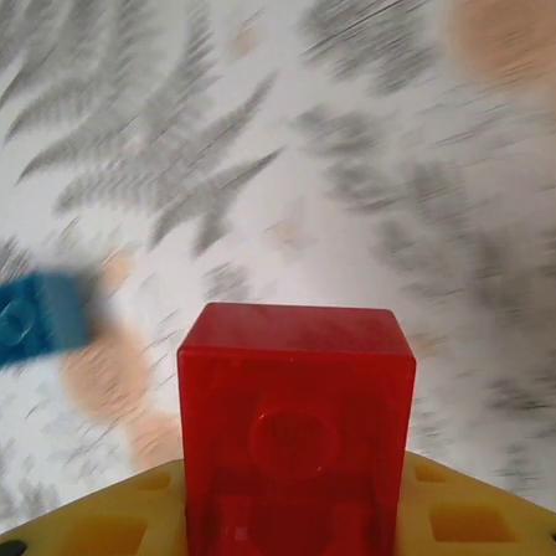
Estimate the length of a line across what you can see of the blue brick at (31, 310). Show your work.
Real size: about 3.0 cm
Endpoints: (23, 277), (42, 355)
Size in pixels = sqrt((42 - 23)^2 + (355 - 277)^2) = 80 px
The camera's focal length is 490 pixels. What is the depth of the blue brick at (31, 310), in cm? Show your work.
Depth = focal length * real size / size in pixels = 490 * 3.0 / 80 = 18.4 cm
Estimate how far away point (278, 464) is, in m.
0.068
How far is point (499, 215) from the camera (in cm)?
16.4
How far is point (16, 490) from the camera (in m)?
0.206
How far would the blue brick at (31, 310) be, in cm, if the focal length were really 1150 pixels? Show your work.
Depth = focal length * real size / size in pixels = 1150 * 3.0 / 80 = 43.1 cm
